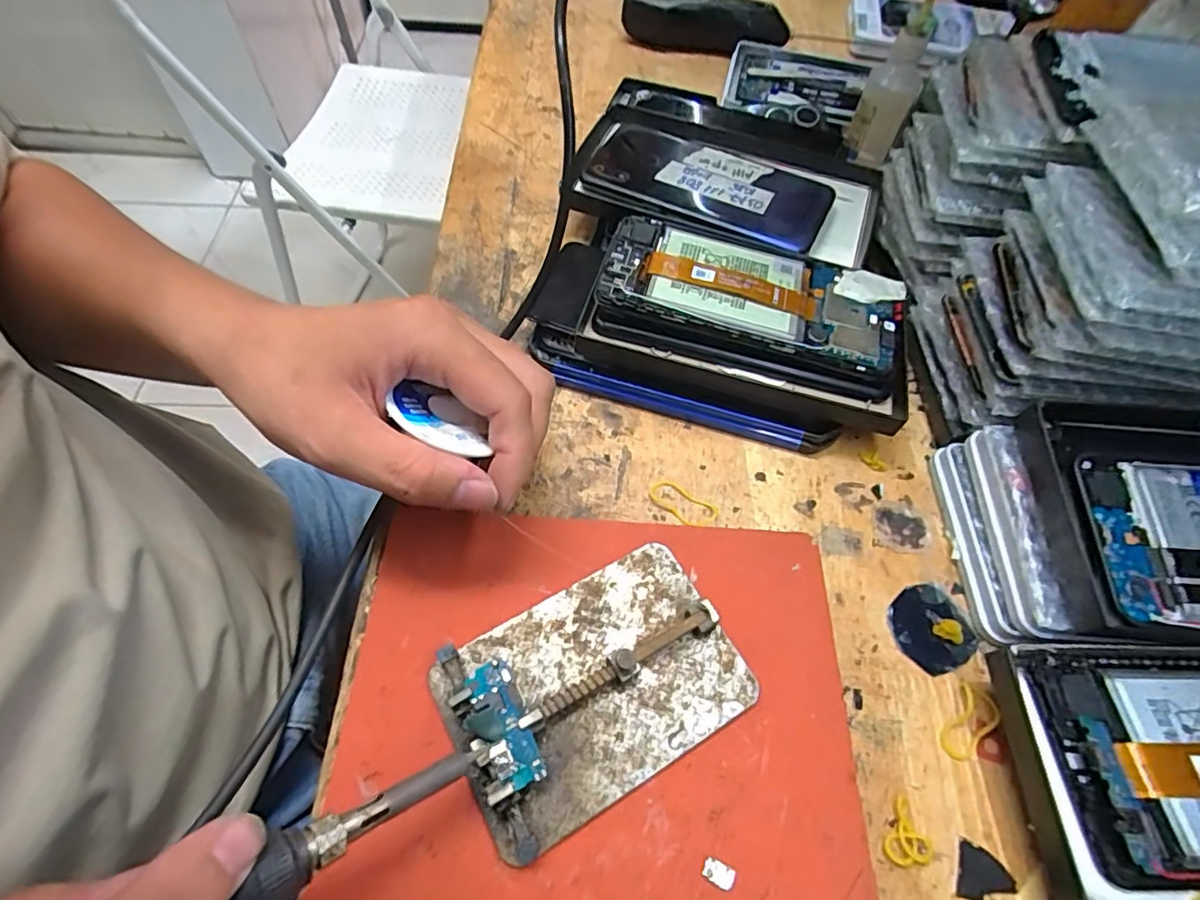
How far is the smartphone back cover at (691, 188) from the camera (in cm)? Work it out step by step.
Opposite edges: (595, 148), (822, 225)
Real size: about 15.6 cm
Apparent size = sqrt((822 - 595)^2 + (225 - 148)^2) = 240 px
Focal length: about 570 px
Distance = focal length * real size / apparent size = 570 * 15.6 / 240 = 37.0 cm
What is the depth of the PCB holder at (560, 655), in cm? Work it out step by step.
Opposite edges: (470, 789), (738, 651)
Real size: about 12.2 cm
Apparent size = sqrt((738 - 470)^2 + (789 - 651)^2) = 301 px
Distance = focal length * real size / apparent size = 570 * 12.2 / 301 = 23.1 cm
